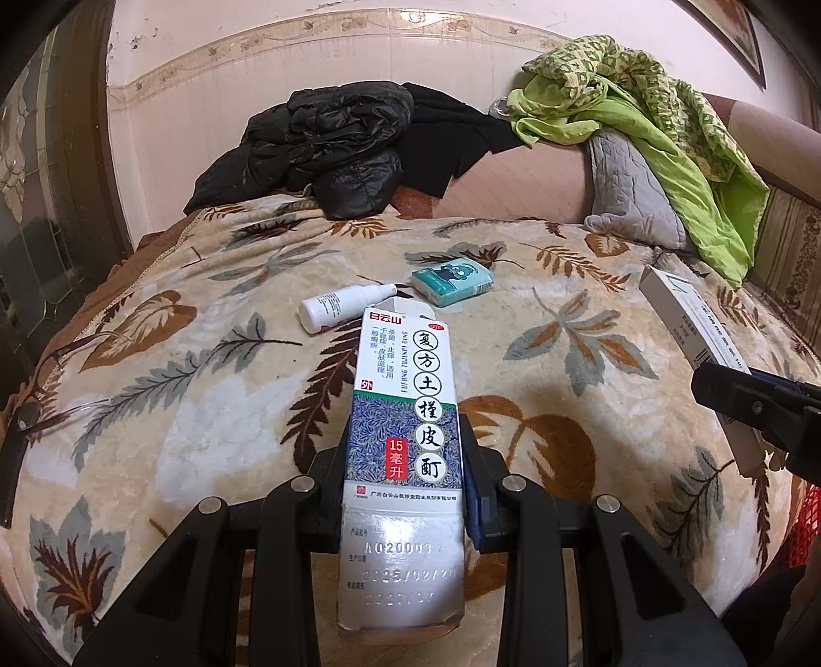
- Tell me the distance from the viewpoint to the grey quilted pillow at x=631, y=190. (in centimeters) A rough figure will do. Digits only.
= 49
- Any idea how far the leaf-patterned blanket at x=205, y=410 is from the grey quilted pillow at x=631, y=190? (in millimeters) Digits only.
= 778
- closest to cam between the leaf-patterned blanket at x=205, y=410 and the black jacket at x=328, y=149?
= leaf-patterned blanket
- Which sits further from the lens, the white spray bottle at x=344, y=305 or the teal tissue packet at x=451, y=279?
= teal tissue packet
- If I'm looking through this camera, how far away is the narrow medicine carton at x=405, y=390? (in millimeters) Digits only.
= 100
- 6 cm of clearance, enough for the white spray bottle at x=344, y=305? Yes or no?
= yes
